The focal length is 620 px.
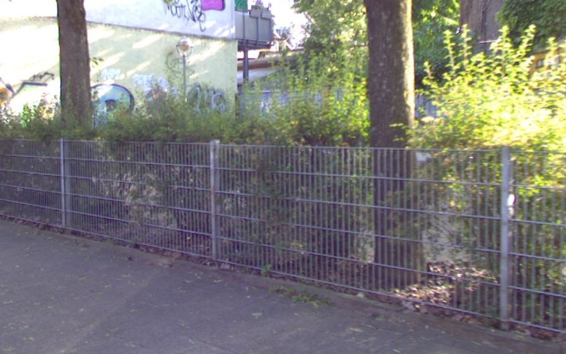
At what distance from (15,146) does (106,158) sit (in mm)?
2106

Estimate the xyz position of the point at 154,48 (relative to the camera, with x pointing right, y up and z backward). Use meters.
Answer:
(-3.76, 3.64, -17.62)

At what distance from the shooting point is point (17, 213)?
8.09m

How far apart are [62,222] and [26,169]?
2.87 feet

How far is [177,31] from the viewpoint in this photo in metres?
18.4

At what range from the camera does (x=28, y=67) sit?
47.9 feet

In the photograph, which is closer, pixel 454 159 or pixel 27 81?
pixel 454 159

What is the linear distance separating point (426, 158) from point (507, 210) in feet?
2.24

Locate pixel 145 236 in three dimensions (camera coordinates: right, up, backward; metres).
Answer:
(-1.71, -0.72, -7.52)

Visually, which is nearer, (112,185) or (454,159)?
(454,159)

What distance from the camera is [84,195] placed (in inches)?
282

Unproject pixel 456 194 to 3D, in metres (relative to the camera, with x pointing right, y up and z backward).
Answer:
(1.11, -0.10, -4.13)

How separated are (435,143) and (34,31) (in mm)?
12869

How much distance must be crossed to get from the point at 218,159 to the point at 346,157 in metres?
1.11

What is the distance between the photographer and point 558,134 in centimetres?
401

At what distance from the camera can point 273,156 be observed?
5147 mm

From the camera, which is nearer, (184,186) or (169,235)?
(184,186)

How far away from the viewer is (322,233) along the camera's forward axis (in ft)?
16.7

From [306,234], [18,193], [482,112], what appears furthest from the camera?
[18,193]

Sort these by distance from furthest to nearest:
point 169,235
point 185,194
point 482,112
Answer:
point 169,235
point 185,194
point 482,112

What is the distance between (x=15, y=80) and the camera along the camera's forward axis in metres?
14.4

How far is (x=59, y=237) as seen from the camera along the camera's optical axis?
7.09 m

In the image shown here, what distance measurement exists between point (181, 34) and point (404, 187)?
15.0 metres
